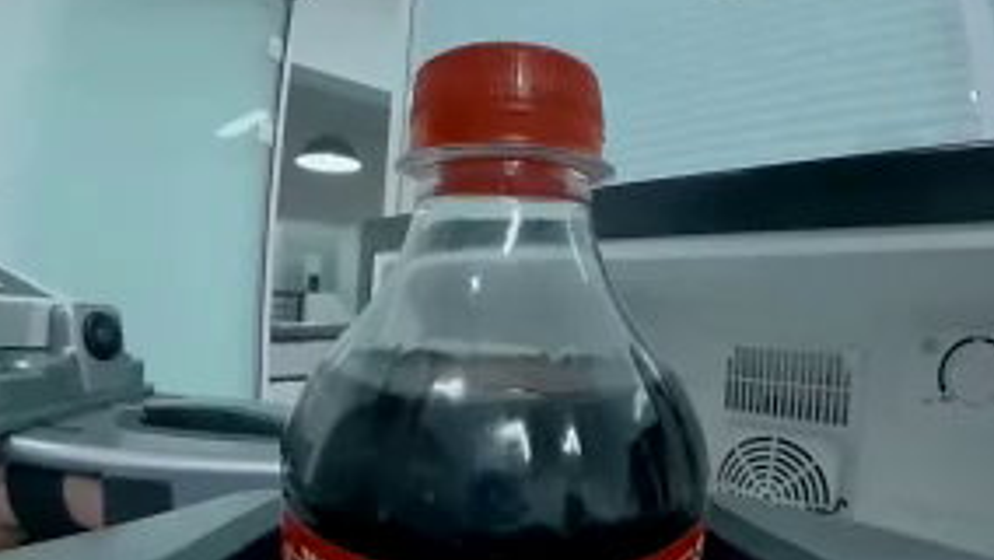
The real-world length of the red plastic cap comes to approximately 0.03 m.
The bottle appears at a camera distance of 0.07 m.
